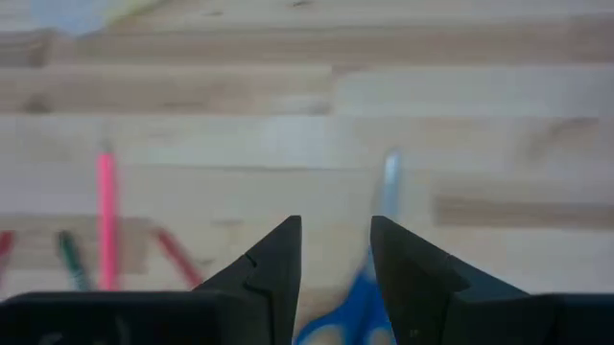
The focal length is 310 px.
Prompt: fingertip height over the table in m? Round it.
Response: 0.14 m

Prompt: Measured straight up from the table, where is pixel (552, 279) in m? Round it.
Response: 0.00 m

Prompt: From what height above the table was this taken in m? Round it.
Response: 0.25 m

